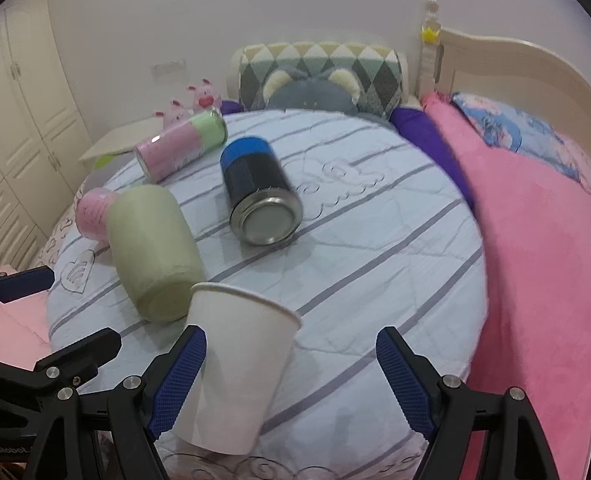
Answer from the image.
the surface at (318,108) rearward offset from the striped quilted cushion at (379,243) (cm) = 59.5
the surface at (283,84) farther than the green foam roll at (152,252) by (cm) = 67.6
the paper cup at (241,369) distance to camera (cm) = 11.5
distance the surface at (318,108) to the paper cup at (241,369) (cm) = 88.9
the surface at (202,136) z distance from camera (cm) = 32.9
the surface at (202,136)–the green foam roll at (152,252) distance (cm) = 23.1
